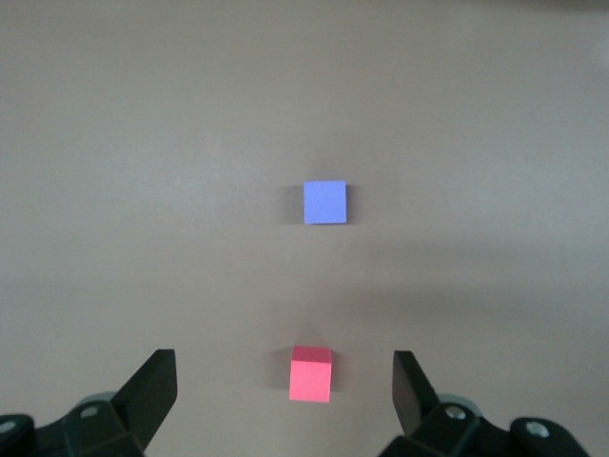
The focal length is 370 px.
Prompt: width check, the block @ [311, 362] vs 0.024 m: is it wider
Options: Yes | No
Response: Yes

